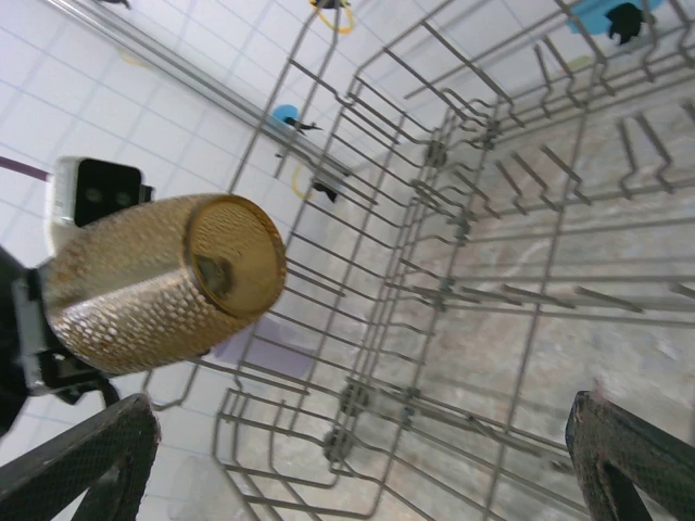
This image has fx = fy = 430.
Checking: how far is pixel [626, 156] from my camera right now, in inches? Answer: about 14.1 in
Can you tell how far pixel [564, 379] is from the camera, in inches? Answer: about 12.5 in
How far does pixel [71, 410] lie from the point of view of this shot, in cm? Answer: about 64.4 cm
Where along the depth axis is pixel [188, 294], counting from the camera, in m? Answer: about 0.144 m
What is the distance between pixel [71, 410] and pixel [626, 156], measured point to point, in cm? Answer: about 79.0 cm
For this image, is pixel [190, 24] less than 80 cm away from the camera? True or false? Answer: true
